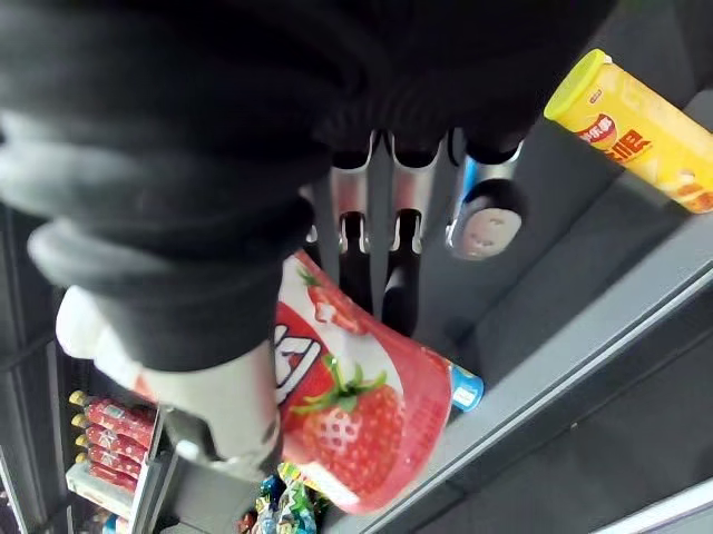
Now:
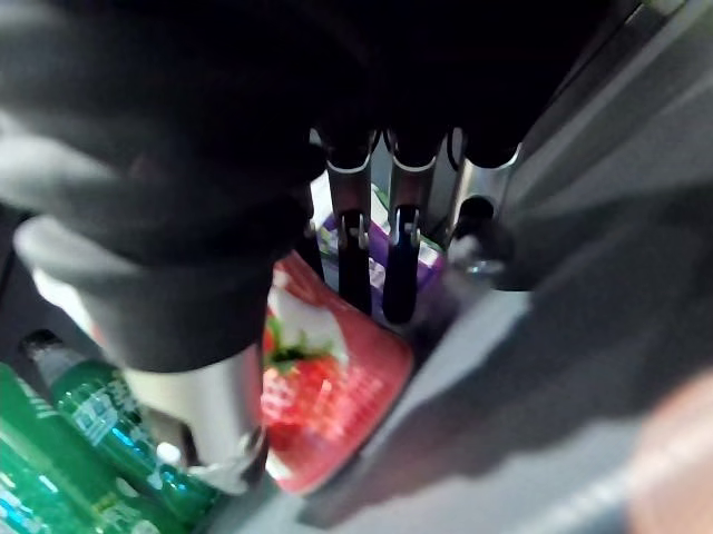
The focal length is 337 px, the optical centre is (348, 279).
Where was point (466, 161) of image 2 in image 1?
on the gripper
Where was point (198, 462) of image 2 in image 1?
on the gripper
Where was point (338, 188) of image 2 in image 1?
on the gripper
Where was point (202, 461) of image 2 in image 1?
on the gripper
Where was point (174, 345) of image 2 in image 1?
on the gripper
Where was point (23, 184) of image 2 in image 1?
on the gripper
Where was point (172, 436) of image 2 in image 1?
on the gripper
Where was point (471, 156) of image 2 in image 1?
on the gripper
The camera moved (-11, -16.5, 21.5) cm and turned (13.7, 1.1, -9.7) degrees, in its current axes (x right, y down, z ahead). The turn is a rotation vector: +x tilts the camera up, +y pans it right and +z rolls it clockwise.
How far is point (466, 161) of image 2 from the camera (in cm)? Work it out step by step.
In image 1: it moves with the camera, so can't triangulate
Depth by eye ≈ 10.0 cm
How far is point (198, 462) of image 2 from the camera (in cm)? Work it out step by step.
In image 1: it moves with the camera, so can't triangulate
Depth by eye ≈ 8.0 cm
